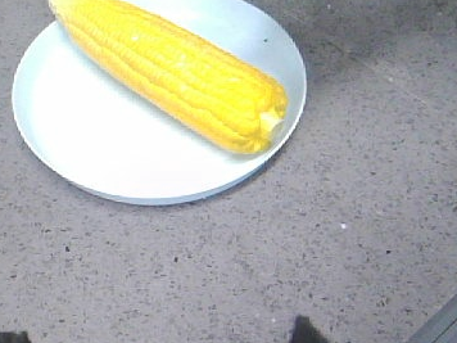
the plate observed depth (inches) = 15.7
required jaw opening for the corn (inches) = 1.8
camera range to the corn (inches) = 14.3
